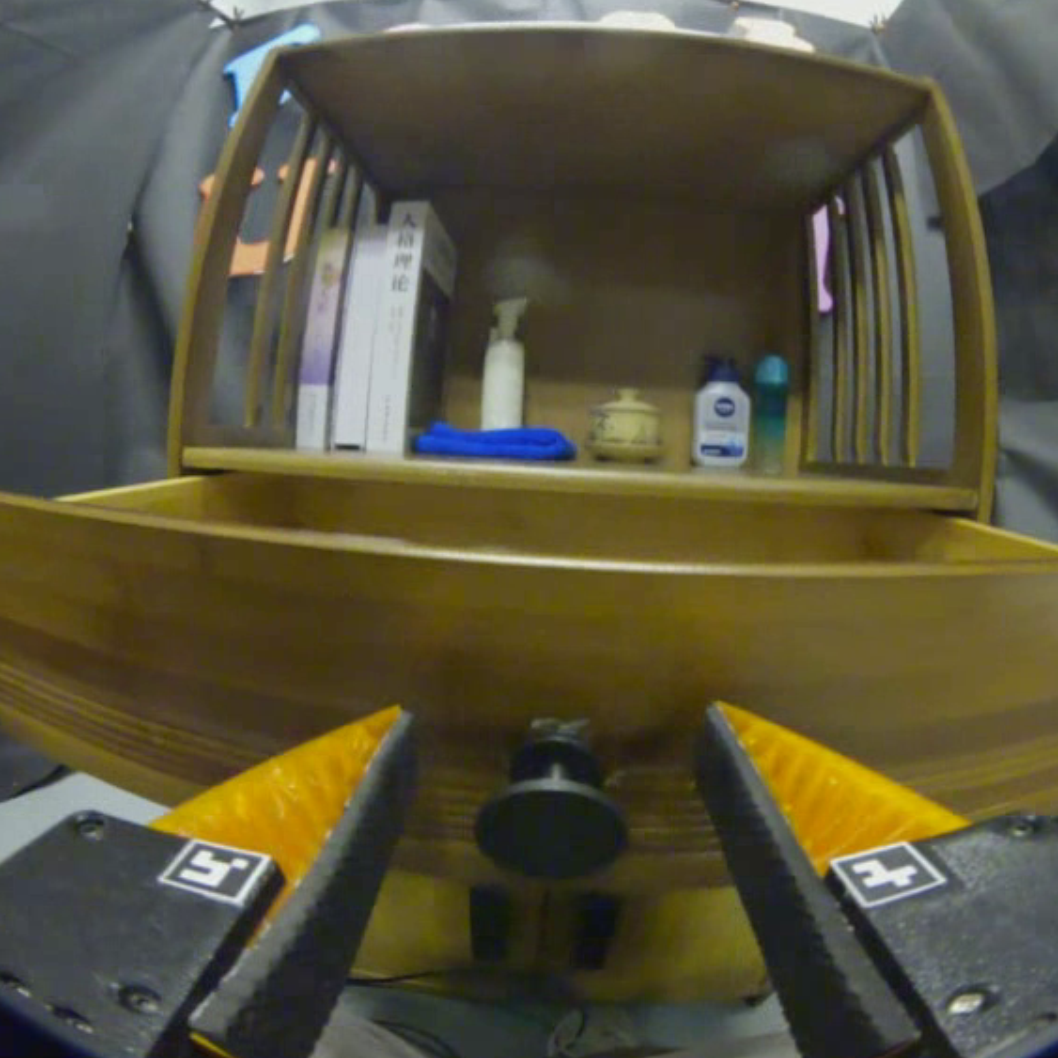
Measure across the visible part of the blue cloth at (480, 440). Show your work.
Physical span ≈ 14.0 cm
Endpoints: (420, 437), (573, 447)
Apparent span = sqrt((573 - 420)^2 + (447 - 437)^2) = 153 px
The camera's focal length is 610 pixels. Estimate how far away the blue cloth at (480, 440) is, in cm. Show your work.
Distance from the camera = focal length * physical span / apparent span = 610 * 14.0 / 153 = 55.8 cm
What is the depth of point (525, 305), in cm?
65.8
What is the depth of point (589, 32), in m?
0.317
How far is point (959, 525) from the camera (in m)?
0.297
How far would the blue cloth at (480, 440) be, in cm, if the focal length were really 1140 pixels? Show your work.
Distance from the camera = focal length * physical span / apparent span = 1140 * 14.0 / 153 = 104.3 cm
